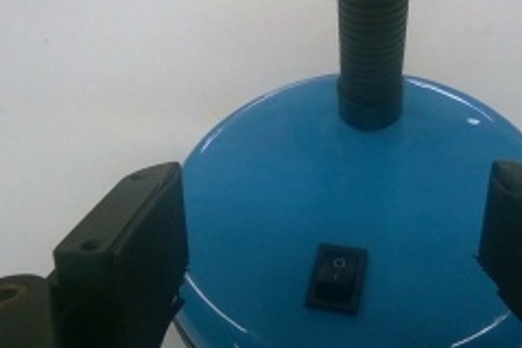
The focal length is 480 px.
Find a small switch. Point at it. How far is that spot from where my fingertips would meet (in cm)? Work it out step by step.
Where the fingertips would meet: pixel (338, 226), depth: about 11.2 cm
Small switch: pixel (335, 290), depth: about 13.8 cm
Ahead = object depth - fingertip depth = 13.8 - 11.2 = 2.6 cm
Right of the fingertips: about 0.1 cm
Down from the fingertips: about 2.0 cm
Straight-line distance = sqrt(ahead^2 + right^2 + down^2) = sqrt(2.6^2 + 0.1^2 + 2.0^2) = 3.3 cm
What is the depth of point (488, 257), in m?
0.104
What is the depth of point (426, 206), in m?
0.155
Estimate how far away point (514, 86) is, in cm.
22.5
